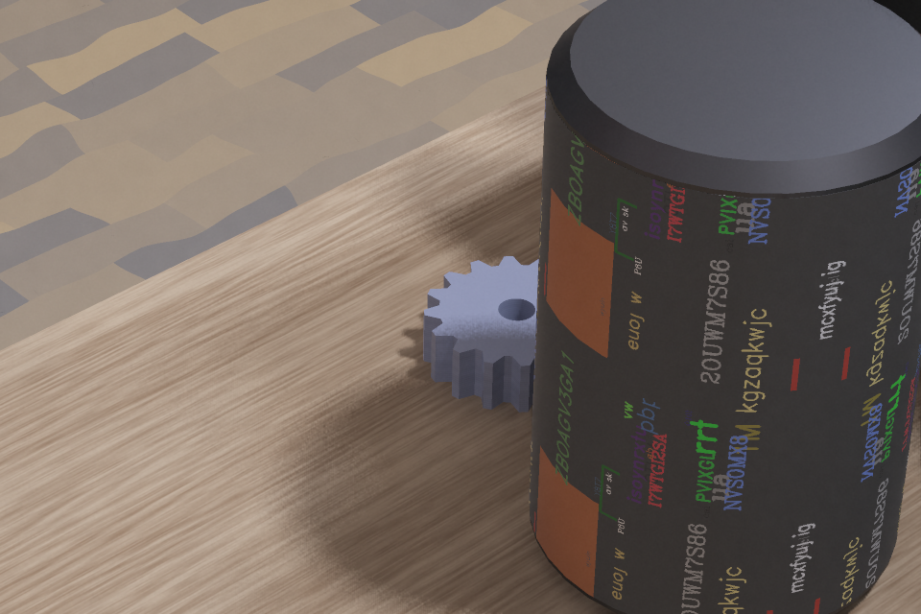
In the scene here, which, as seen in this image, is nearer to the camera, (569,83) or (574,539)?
(569,83)

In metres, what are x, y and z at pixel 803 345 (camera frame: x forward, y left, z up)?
(0.518, -0.061, -0.007)

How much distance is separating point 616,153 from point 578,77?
0.02 m

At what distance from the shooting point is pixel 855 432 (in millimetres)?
537

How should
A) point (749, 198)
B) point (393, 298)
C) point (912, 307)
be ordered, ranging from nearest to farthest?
point (749, 198) < point (912, 307) < point (393, 298)

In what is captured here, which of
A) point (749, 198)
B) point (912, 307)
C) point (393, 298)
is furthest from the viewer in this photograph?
point (393, 298)

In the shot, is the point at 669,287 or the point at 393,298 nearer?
the point at 669,287

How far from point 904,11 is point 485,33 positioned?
1659 millimetres

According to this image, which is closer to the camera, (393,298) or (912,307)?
(912,307)

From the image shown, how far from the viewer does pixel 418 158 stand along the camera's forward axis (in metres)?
0.70

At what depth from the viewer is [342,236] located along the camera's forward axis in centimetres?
67.1

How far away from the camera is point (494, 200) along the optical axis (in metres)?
0.68

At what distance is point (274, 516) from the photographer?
591 mm

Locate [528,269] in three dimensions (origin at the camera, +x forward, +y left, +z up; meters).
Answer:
(0.641, -0.015, 0.008)

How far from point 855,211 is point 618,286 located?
4.5 cm

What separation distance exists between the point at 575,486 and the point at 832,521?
0.05 m

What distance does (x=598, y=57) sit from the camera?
20.69 inches

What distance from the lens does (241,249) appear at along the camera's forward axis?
0.67m

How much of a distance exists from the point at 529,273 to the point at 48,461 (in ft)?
0.37

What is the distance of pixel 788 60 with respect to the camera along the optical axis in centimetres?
52.6

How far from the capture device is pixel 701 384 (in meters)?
0.52

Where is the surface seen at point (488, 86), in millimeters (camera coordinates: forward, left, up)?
(2212, -21, 167)

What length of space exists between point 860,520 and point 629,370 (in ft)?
0.19
